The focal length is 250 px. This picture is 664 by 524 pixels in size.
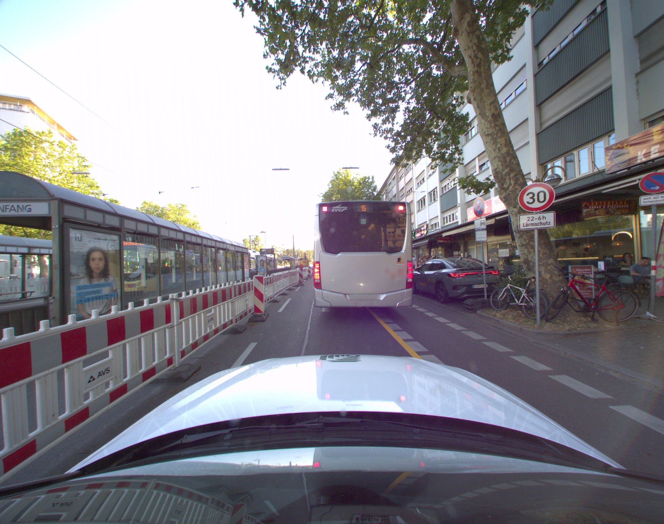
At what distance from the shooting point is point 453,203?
2026cm

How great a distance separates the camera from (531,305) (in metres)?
5.57

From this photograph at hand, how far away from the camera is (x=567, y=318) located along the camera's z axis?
5.38m

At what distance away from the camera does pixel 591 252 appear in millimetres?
14827

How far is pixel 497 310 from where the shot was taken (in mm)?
6536

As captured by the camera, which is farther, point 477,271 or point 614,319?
point 477,271

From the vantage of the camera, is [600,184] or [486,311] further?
[600,184]

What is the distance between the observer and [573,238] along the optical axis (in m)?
16.3

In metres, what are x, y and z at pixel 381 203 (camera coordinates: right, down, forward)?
(1.13, -1.43, 6.24)

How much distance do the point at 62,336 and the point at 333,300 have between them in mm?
5073

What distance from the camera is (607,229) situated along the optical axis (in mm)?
14316

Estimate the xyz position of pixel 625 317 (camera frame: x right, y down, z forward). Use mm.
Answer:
(5730, 1109, 4923)

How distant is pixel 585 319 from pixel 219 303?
7.60 metres

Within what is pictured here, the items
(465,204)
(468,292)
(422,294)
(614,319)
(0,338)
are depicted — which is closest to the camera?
(0,338)

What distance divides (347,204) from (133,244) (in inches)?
178

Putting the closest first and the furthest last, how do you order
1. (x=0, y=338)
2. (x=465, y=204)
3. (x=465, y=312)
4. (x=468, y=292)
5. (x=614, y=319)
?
1. (x=0, y=338)
2. (x=614, y=319)
3. (x=465, y=312)
4. (x=468, y=292)
5. (x=465, y=204)

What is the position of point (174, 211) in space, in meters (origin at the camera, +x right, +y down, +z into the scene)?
(-38.05, -11.33, 58.45)

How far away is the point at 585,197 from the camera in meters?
8.85

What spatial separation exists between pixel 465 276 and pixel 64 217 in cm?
987

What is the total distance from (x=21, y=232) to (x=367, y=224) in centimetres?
4641

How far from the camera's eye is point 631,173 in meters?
6.71

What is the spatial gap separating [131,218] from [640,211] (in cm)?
1531

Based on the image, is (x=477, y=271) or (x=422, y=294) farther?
(x=422, y=294)
